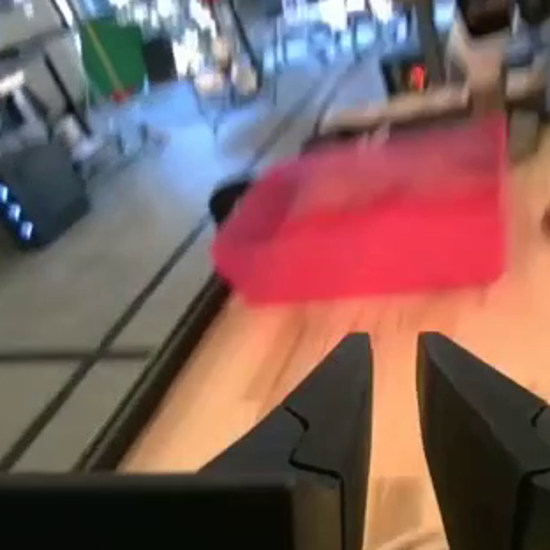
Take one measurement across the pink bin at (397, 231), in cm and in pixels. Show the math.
Actual size ≈ 27.2 cm
Opposite edges: (219, 233), (503, 196)
Size in the image = √((503 − 219)² + (233 − 196)²) = 286 px
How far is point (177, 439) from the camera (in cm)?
41.7
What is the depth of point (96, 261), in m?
2.951
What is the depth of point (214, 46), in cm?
424.5
